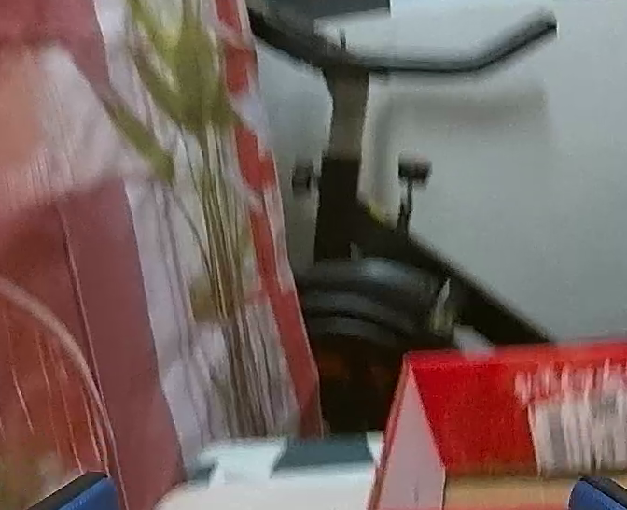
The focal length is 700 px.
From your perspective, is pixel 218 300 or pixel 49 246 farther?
pixel 218 300

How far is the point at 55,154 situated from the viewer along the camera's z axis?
0.511m

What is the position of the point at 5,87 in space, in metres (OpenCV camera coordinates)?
(-0.219, -0.122, 0.454)

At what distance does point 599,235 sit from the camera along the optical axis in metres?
1.248

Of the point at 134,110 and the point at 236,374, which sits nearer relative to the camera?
the point at 134,110

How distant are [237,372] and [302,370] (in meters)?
0.184

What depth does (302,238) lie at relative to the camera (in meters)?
1.166

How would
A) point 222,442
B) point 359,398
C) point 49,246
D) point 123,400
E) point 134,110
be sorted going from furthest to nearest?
point 359,398
point 222,442
point 134,110
point 123,400
point 49,246

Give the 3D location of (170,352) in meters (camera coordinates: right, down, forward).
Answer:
(-0.143, 0.096, 0.683)

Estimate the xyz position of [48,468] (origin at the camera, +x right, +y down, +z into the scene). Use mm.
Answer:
(-195, 152, 467)

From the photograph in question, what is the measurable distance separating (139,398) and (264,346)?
0.937 ft

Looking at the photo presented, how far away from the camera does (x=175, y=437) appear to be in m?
0.674

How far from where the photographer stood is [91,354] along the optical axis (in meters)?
0.544

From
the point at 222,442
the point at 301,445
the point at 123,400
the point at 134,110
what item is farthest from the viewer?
the point at 222,442

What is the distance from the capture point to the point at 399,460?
0.467m

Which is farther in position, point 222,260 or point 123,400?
point 222,260

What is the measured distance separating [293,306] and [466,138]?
1.676 ft

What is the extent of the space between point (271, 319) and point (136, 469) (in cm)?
34.9

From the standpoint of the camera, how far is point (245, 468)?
2.264ft

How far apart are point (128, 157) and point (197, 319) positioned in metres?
0.203

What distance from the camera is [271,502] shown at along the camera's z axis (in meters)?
0.621

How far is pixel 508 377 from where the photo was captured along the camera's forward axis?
0.555 m

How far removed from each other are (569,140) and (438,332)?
46.5 centimetres
